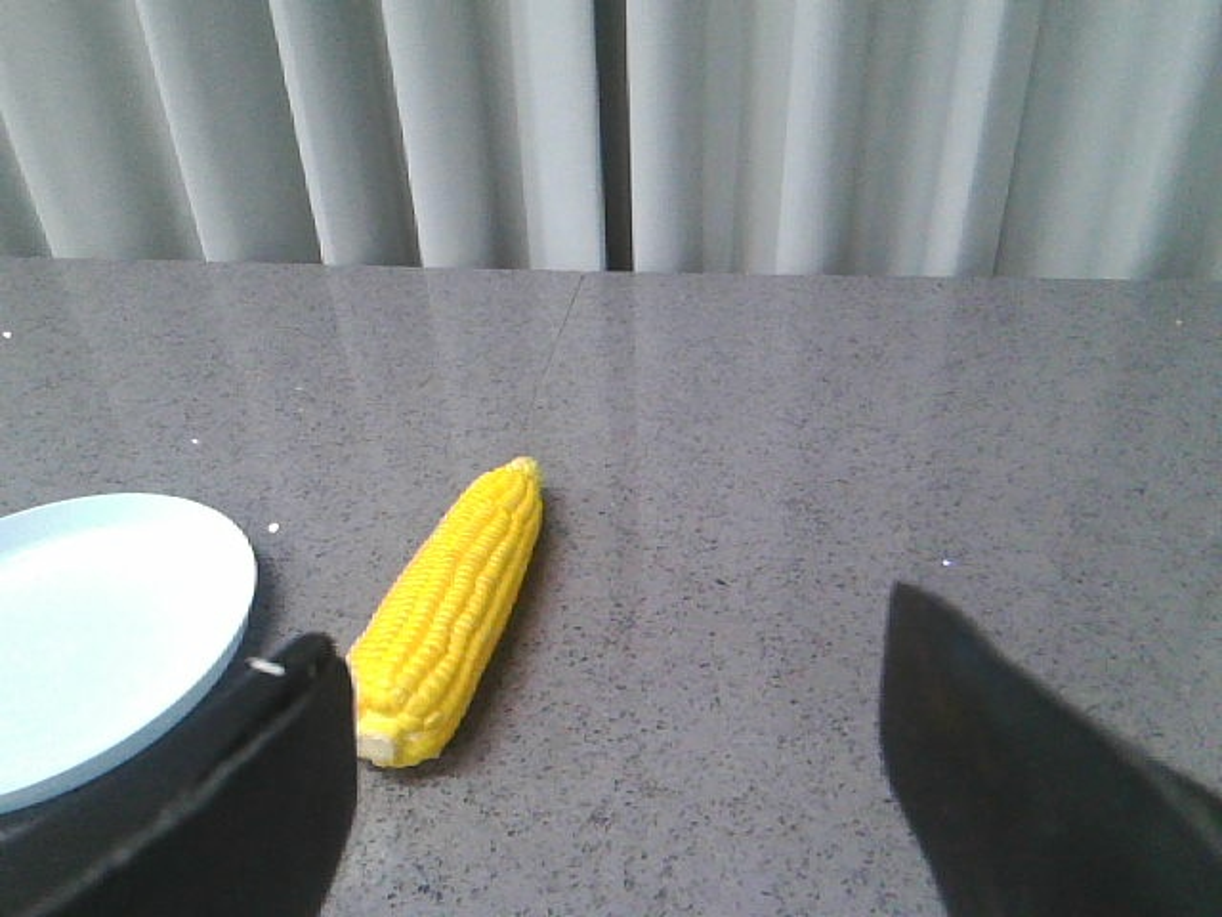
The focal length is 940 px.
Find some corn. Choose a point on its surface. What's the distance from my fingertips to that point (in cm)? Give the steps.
Where the fingertips would meet: pixel (629, 694), depth ≈ 11.7 cm
Corn: pixel (417, 660), depth ≈ 34.6 cm
Ahead = object depth − fingertip depth = 34.6 − 11.7 = 22.9 cm
Right of the fingertips ≈ -7.2 cm
Down from the fingertips ≈ 5.0 cm
Straight-line distance = √(ahead² + right² + down²) = √(22.9² + (-7.2)² + 5.0²) = 24.5 cm
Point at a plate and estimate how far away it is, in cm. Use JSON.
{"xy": [125, 587], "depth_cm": 44.9}
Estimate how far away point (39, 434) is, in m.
0.577
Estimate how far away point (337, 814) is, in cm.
10.9
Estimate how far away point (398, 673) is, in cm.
34.1
